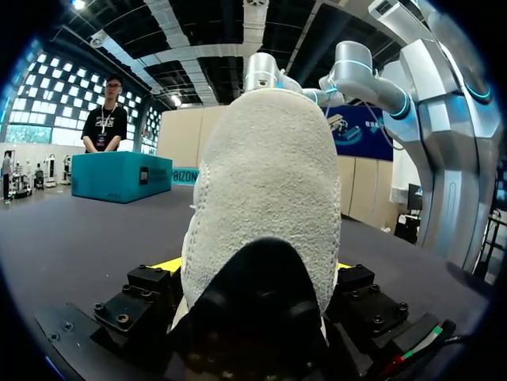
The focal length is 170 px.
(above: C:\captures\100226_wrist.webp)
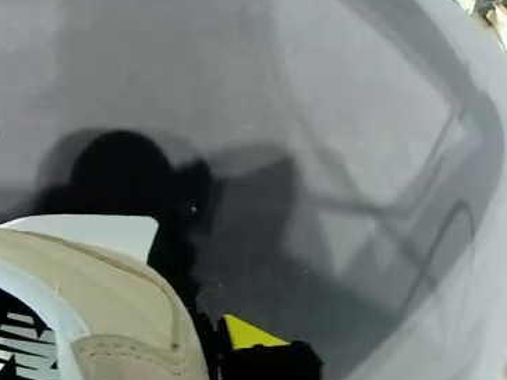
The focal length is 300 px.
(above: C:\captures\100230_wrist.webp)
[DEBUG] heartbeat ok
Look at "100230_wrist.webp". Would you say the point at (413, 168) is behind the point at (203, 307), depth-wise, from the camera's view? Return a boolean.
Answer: true
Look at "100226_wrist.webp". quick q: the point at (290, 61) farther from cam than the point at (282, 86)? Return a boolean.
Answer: true
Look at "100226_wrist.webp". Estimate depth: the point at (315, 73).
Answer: 4.39 m
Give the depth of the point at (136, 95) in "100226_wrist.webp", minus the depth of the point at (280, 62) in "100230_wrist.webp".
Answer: 4.76 m
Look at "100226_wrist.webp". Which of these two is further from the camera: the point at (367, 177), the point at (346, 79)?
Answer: the point at (367, 177)
